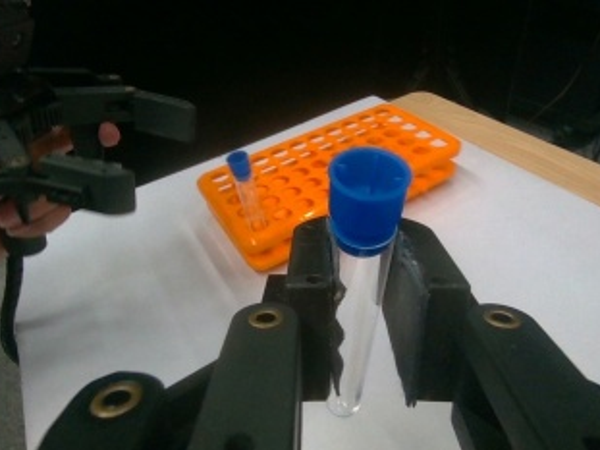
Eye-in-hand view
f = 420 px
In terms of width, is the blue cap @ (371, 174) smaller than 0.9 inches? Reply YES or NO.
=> YES
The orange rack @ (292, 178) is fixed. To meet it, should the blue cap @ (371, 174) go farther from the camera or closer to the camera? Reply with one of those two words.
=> farther
